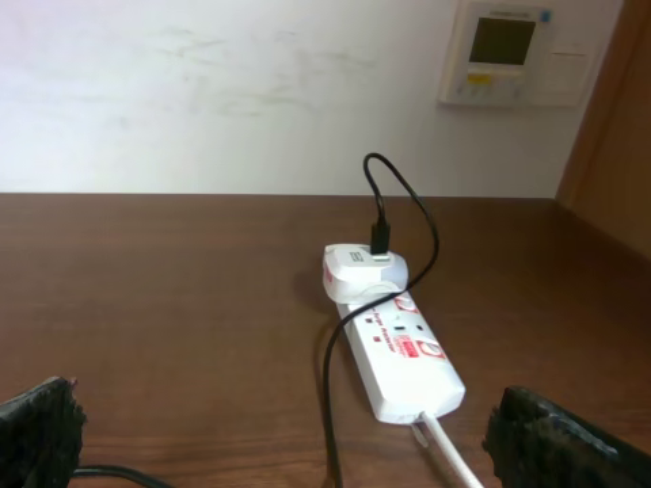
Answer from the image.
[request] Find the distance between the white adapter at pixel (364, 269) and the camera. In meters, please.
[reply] ~0.373 m.
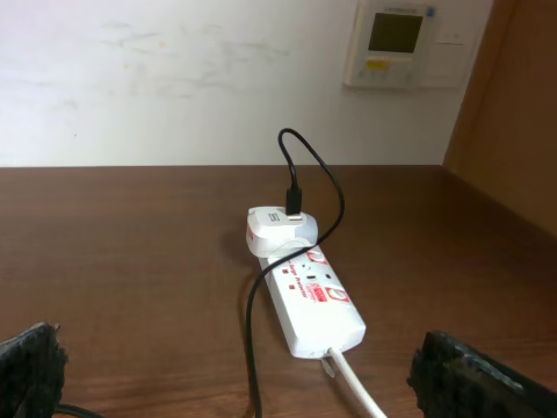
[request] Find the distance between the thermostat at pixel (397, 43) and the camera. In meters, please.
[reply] ~0.597 m.
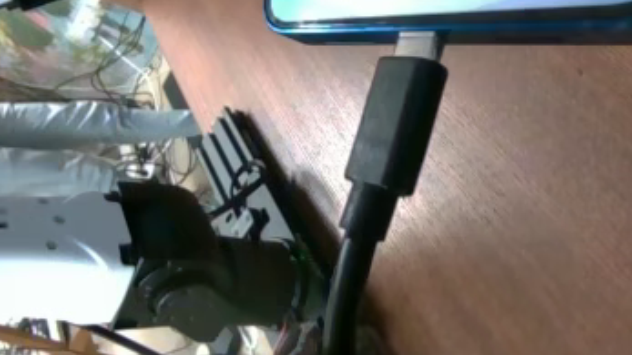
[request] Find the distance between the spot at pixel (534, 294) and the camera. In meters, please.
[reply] ~0.339 m.
